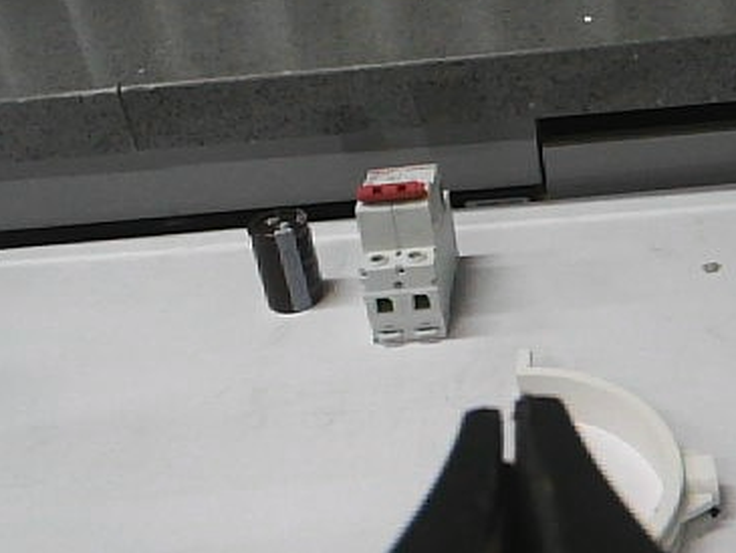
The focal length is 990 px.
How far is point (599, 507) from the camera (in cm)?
8.8
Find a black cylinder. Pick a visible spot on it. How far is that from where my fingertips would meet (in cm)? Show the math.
Where the fingertips would meet: pixel (528, 481), depth ≈ 11.7 cm
Black cylinder: pixel (279, 233), depth ≈ 49.2 cm
Forward = object depth − fingertip depth = 49.2 − 11.7 = 37.5 cm
Right of the fingertips ≈ -11.4 cm
Down from the fingertips ≈ -2.0 cm
Total distance = √(forward² + right² + down²) = √(37.5² + (-11.4)² + (-2.0)²) = 39.2 cm
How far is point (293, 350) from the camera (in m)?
0.478
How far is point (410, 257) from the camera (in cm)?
45.9
